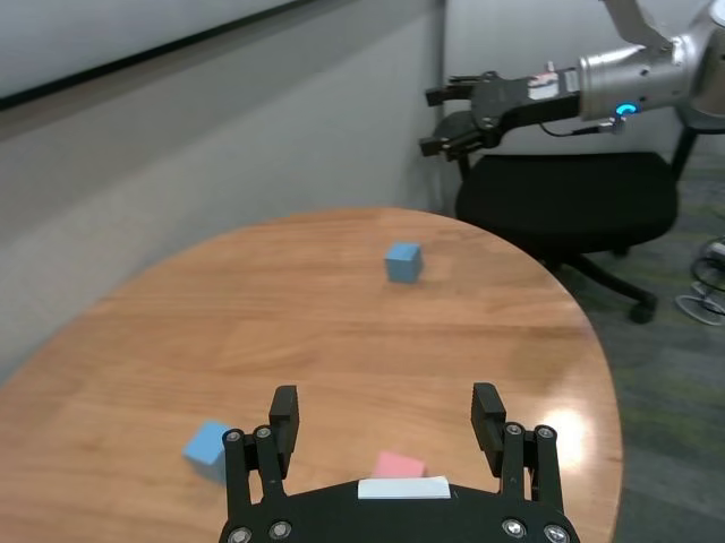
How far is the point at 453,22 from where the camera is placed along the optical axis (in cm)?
124.1

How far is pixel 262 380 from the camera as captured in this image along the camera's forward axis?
1.317 ft

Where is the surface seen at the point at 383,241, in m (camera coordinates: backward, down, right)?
(-0.547, -0.042, 0.032)

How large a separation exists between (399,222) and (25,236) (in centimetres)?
43.6

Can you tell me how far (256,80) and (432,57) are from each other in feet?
2.547

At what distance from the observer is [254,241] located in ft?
2.021

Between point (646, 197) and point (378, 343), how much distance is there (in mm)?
994

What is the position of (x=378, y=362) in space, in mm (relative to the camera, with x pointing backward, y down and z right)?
(-390, 76, 19)

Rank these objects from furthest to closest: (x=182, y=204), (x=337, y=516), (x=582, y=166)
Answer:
1. (x=582, y=166)
2. (x=182, y=204)
3. (x=337, y=516)

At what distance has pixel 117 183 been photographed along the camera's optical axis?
57.8 centimetres

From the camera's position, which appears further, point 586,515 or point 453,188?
point 453,188

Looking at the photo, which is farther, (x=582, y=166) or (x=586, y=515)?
(x=582, y=166)

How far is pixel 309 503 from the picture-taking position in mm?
103

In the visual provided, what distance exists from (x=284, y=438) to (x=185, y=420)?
274 millimetres

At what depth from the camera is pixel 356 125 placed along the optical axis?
1.041 m

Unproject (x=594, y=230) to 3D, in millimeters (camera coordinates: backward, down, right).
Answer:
(-1031, -107, 553)

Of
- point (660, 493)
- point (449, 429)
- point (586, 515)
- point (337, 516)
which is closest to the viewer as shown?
point (337, 516)

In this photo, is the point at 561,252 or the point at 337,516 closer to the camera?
the point at 337,516

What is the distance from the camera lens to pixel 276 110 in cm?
81.0

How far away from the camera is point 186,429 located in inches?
14.74

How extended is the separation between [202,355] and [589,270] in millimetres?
1310

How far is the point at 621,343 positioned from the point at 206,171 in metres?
1.226

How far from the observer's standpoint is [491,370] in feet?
1.176
